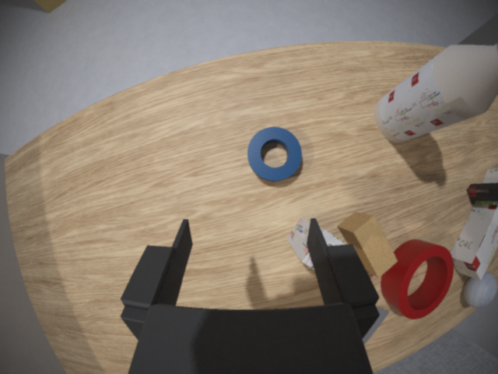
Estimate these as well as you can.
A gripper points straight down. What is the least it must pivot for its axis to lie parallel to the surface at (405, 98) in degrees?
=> 0 degrees
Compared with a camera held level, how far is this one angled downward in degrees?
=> 88 degrees
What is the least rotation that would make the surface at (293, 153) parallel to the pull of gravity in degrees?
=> 90 degrees
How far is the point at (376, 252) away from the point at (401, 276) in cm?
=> 6.2 cm
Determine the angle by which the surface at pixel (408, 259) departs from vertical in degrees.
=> 0 degrees
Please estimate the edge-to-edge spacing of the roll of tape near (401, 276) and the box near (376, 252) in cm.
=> 2.4 cm
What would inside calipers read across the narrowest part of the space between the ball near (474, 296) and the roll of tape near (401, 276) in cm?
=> 9.6 cm
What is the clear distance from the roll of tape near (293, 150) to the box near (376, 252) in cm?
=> 8.6 cm
